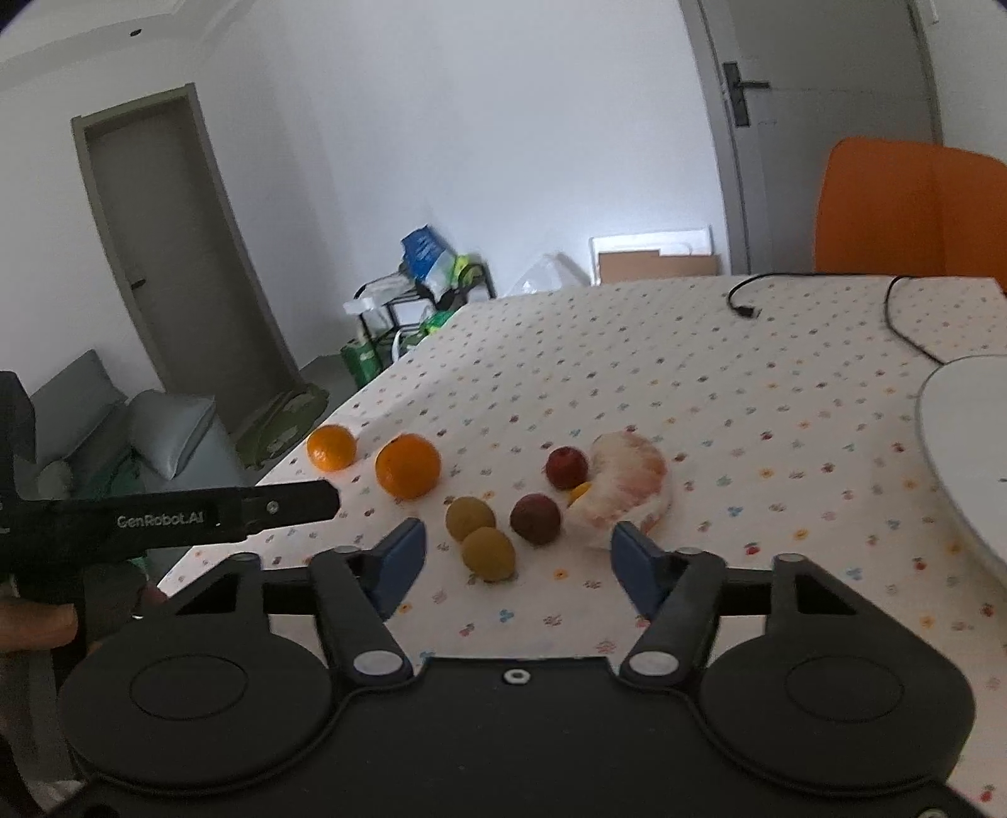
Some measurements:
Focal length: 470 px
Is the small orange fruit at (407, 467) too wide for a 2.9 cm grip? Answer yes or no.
Yes
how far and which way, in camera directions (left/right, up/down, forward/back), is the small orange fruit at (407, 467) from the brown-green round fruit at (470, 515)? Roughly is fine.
4 cm left, 2 cm up and 4 cm forward
